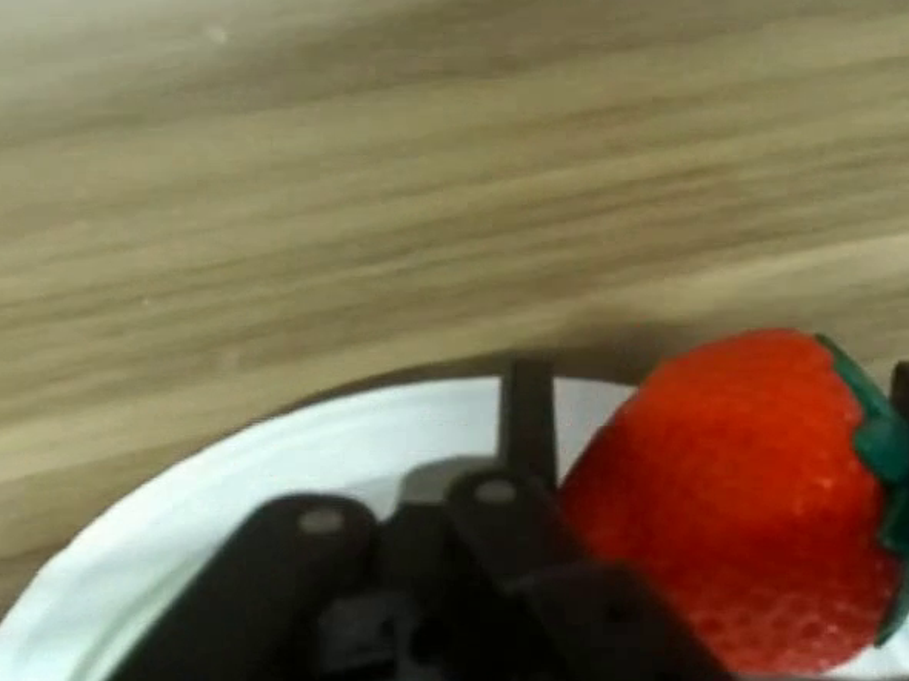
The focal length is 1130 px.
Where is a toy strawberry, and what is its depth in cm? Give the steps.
Position in the image: (743, 497)
Edge pixels: (640, 387), (908, 612)
Apparent span = sqrt((908 - 640)^2 + (612 - 387)^2) = 350 px
True span ≈ 4.6 cm
Depth = focal length * true span / apparent span = 1130 * 4.6 / 350 = 14.9 cm
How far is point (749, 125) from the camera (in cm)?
19.4
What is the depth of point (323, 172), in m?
0.193
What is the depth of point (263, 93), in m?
0.187
